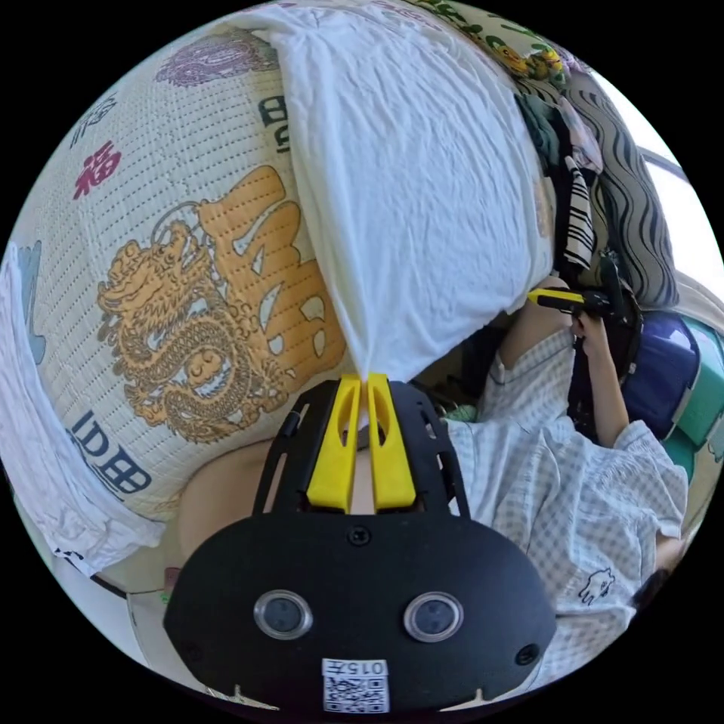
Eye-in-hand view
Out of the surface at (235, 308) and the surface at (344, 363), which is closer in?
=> The surface at (235, 308), by the look of it.
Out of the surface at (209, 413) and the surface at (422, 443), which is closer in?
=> The surface at (422, 443), by the look of it.
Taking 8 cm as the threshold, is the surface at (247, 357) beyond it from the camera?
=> yes
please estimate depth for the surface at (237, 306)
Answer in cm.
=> Close to 13.2 cm.
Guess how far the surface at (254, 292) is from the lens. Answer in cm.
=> About 13.5 cm from the camera.
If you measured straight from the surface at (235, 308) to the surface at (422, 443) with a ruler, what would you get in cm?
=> I'd say 14.3 cm.
